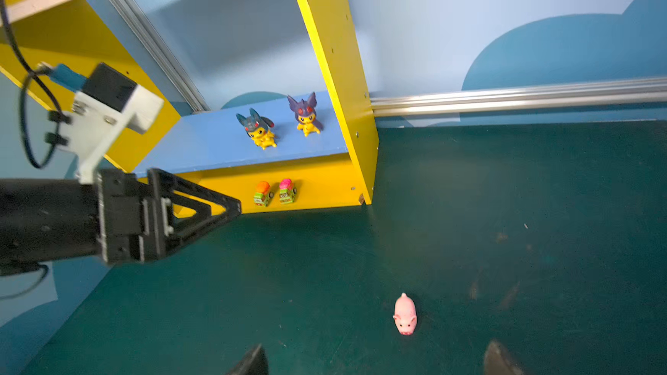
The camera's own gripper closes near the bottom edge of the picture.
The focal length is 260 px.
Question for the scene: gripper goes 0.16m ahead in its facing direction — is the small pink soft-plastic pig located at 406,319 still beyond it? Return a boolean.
true
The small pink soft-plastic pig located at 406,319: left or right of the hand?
right
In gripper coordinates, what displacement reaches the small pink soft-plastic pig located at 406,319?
right by 0.053m, down by 0.199m, forward by 0.204m
